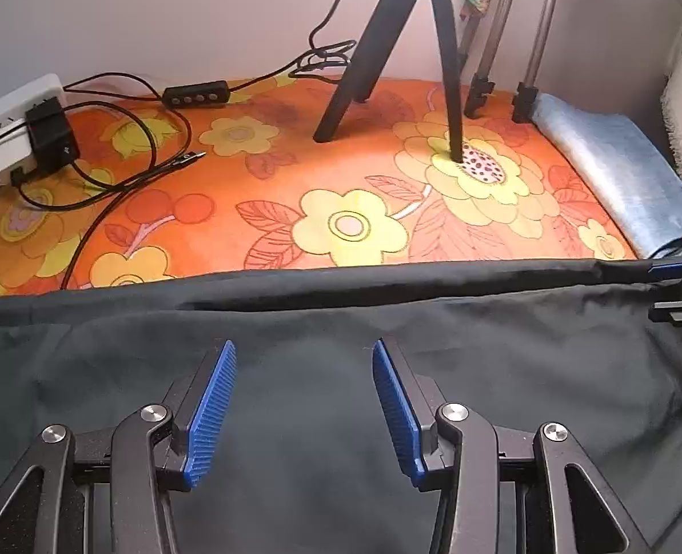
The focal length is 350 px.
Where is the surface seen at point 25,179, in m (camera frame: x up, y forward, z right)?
(0.080, 0.202, -0.270)

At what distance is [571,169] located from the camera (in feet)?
1.037

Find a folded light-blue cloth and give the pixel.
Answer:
(614,172)

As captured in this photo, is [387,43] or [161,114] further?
[161,114]

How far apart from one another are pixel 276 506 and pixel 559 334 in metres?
0.184

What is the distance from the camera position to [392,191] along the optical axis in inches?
9.52

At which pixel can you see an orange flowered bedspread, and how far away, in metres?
[345,218], 0.223 metres

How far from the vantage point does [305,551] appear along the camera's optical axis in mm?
106

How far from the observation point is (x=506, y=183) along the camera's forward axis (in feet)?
0.892

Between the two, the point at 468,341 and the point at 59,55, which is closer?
the point at 468,341

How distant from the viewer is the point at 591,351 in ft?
0.597

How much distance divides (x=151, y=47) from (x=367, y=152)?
0.836 ft

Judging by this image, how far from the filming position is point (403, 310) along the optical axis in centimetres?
17.5

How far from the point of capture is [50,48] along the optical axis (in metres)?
0.209

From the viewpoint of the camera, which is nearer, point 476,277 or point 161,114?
point 476,277

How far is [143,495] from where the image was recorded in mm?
49

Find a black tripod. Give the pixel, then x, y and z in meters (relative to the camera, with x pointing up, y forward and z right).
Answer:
[382, 27], at (0.168, 0.194, 0.032)

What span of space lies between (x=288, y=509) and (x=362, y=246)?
0.491 ft

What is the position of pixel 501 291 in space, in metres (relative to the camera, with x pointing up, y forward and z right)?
(-0.010, 0.194, 0.095)

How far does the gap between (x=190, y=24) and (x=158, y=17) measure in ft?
0.114
